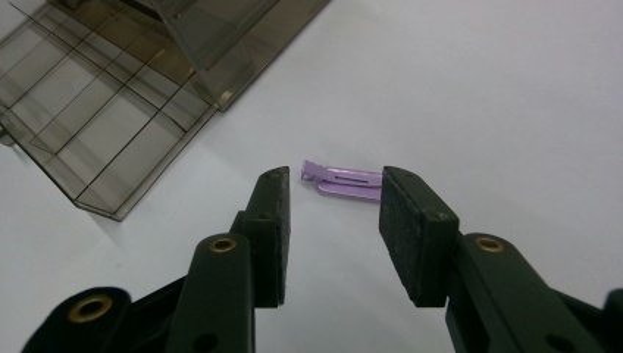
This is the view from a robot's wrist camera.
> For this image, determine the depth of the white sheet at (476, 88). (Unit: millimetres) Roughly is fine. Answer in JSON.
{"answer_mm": 185}
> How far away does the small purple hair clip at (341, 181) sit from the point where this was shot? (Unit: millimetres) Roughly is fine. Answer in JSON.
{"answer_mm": 171}
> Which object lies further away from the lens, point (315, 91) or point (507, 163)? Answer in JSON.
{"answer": "point (315, 91)"}
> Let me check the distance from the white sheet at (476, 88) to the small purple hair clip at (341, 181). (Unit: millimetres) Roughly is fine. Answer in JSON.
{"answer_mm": 97}
